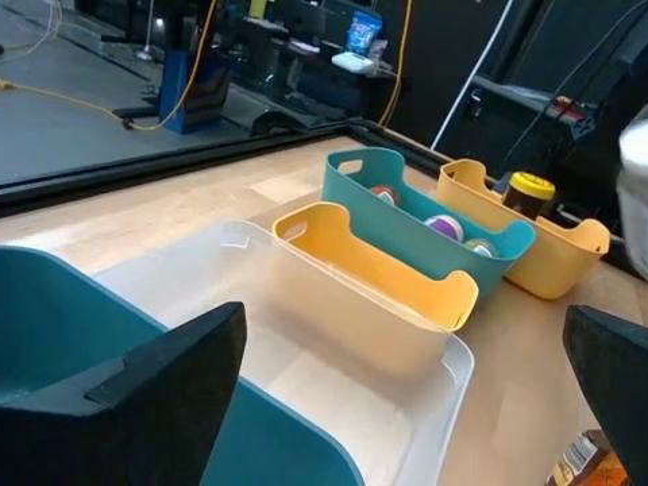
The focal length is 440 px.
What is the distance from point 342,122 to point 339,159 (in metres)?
0.378

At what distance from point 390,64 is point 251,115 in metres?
1.377

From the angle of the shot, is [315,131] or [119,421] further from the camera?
[315,131]

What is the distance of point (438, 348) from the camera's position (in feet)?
0.888

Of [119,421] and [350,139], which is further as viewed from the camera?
[350,139]

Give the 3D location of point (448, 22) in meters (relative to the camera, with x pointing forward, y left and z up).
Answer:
(2.226, -0.649, 1.145)

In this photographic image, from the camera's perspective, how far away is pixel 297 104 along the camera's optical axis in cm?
333.6

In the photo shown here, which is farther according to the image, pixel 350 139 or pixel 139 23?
pixel 139 23

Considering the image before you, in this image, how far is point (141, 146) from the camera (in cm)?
250.2

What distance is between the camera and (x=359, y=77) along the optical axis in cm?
230.0

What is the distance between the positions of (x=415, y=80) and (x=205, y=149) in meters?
2.153

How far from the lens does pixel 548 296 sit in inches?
18.91

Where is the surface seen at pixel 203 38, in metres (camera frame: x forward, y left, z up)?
(2.492, 0.671, 1.143)

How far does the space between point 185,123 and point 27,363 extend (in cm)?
285.1

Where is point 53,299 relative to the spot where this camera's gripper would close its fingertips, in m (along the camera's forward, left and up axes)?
(0.097, 0.140, -0.005)

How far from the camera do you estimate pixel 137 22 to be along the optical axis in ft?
12.296

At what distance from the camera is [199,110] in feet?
9.647

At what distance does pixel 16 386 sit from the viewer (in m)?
0.225

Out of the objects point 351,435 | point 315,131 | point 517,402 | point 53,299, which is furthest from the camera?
point 315,131

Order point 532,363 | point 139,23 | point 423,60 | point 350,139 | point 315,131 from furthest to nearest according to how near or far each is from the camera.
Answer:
point 139,23, point 423,60, point 350,139, point 315,131, point 532,363

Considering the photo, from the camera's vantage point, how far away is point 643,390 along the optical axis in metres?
0.075

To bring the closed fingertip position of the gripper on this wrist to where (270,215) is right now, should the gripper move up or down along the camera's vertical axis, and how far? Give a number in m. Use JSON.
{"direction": "up", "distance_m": 0.049}

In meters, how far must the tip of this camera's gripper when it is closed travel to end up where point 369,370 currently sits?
0.211

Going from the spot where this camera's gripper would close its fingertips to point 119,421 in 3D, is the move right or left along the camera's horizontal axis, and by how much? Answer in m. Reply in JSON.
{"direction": "left", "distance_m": 0.047}

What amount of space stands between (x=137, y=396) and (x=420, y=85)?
2.569m

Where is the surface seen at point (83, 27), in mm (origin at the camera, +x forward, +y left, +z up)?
(3775, 2002, 1796)

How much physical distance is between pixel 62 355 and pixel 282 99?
3.423m
